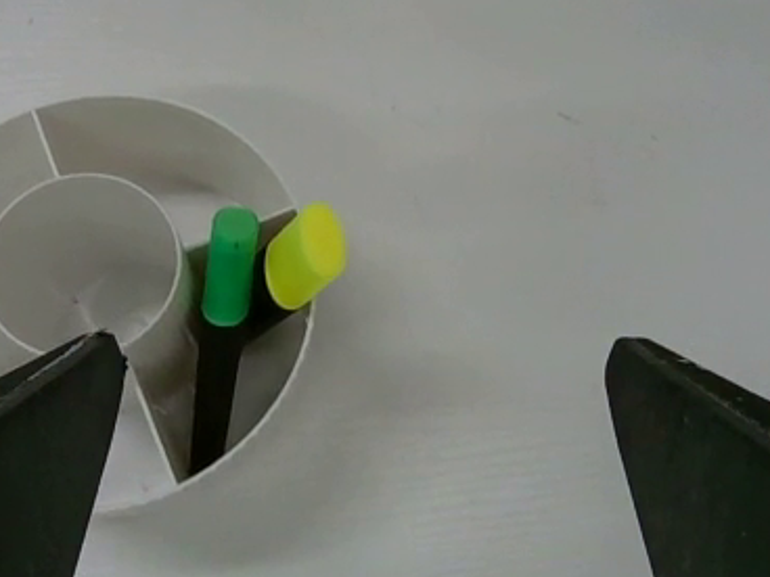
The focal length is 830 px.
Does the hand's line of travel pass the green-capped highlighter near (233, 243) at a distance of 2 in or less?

No

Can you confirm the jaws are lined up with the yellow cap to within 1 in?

No

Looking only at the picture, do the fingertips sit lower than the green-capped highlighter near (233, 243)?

Yes

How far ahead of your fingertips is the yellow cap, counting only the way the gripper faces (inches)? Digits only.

3

